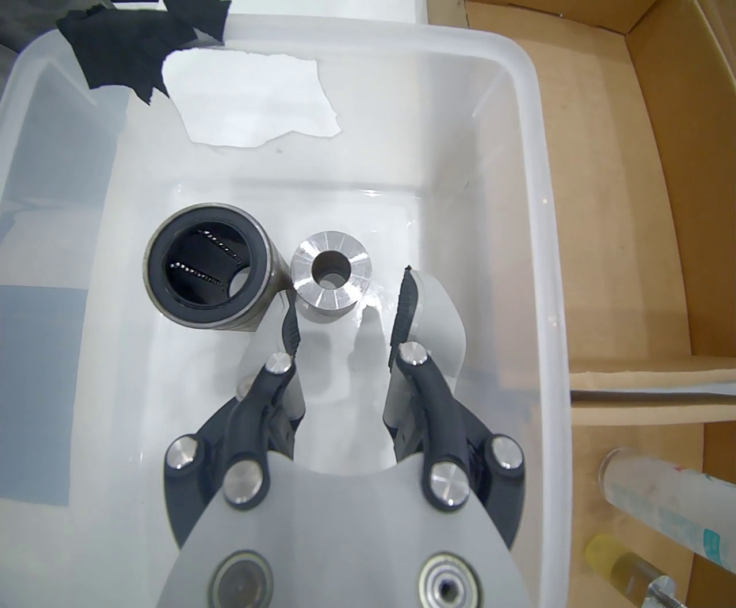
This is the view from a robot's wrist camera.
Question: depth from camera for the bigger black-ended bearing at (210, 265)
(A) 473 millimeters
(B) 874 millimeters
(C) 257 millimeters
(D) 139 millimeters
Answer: (D) 139 millimeters

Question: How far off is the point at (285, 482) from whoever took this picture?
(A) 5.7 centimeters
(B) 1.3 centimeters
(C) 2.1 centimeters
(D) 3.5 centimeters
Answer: (A) 5.7 centimeters

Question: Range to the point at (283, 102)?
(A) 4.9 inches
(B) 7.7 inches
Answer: (A) 4.9 inches

